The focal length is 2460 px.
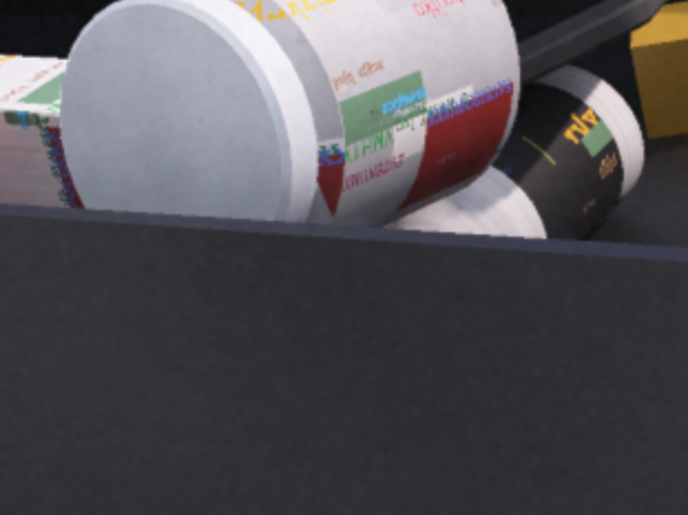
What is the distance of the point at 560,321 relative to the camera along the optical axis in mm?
546

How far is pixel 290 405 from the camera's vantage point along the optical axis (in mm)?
603

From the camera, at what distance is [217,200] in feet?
2.133

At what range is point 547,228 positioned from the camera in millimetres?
755

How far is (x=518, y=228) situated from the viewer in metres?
0.744
